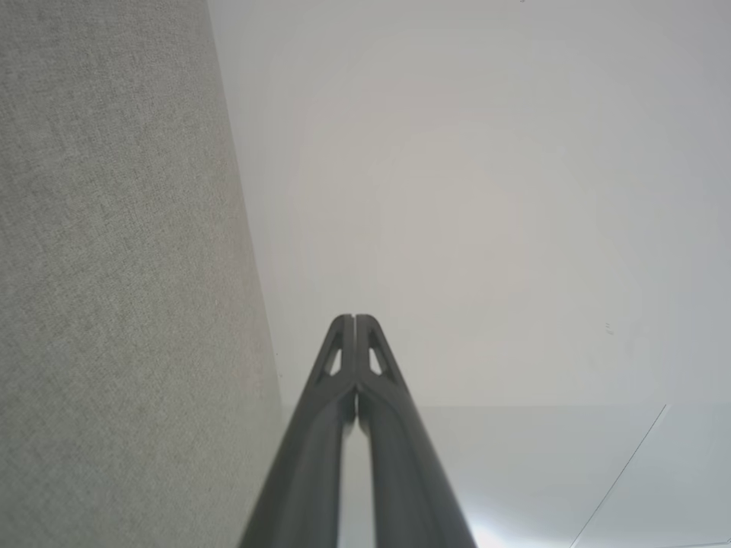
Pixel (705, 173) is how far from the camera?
About 17.8 inches.
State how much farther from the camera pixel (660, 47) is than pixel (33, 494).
Roughly 9.5 inches farther from the camera.
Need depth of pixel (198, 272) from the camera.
11.4 inches from the camera.
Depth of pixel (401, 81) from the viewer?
16.5 inches.
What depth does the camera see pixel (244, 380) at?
About 15.5 inches from the camera.
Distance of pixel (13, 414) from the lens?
The depth is 5.6 inches.
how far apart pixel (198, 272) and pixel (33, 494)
6.6 inches
